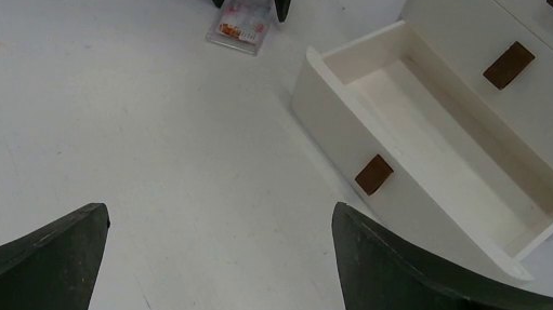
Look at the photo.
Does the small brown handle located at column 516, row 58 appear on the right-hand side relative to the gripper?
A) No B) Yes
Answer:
B) Yes
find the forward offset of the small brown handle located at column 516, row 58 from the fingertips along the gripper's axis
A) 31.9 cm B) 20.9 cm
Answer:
B) 20.9 cm
